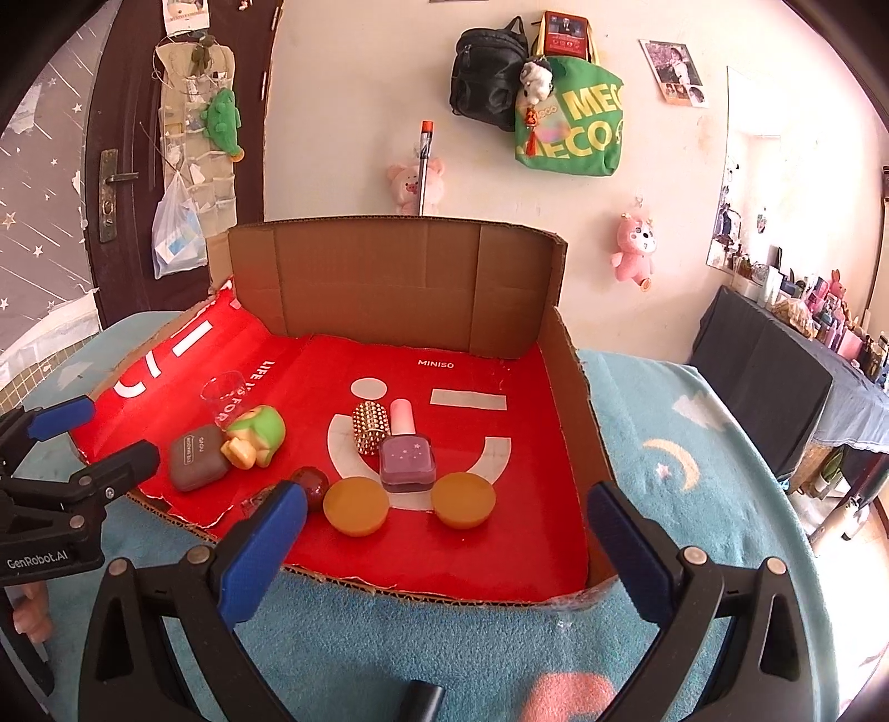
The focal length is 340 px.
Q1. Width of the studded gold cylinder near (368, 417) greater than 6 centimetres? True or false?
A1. false

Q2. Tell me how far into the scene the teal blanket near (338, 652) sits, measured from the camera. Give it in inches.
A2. 4.8 inches

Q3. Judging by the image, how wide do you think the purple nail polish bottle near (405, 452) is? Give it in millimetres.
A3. 32 millimetres

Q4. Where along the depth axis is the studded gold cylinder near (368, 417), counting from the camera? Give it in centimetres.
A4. 22.8 centimetres

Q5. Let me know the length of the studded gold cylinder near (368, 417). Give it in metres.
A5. 0.037 metres

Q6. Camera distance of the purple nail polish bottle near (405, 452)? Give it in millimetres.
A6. 210 millimetres

